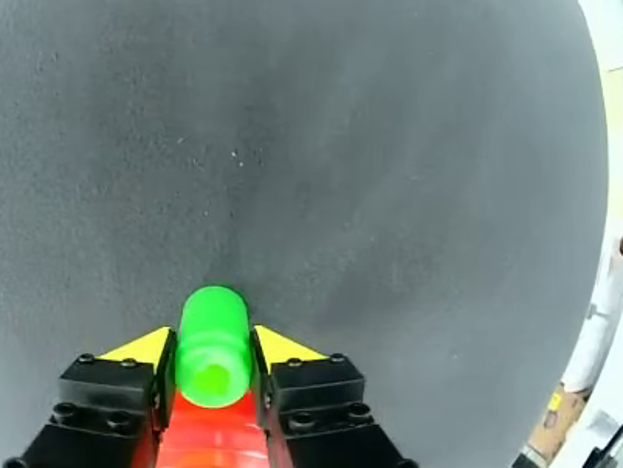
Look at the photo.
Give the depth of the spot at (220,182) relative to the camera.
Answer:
12.9 cm
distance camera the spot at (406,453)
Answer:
17.9 cm
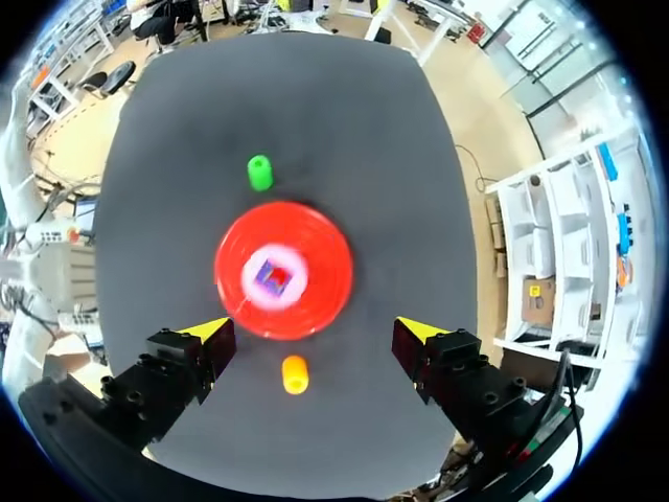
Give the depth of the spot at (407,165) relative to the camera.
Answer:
31.9 cm
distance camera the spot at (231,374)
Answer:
25.3 cm
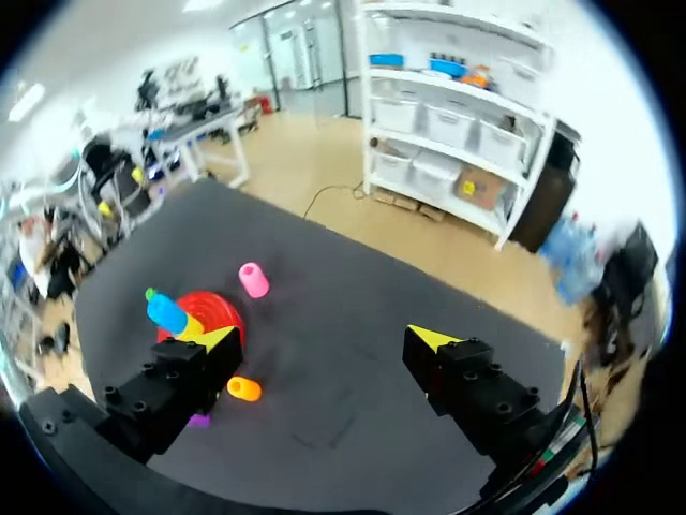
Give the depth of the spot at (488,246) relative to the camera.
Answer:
129.6 cm
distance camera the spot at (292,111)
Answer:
361.4 cm
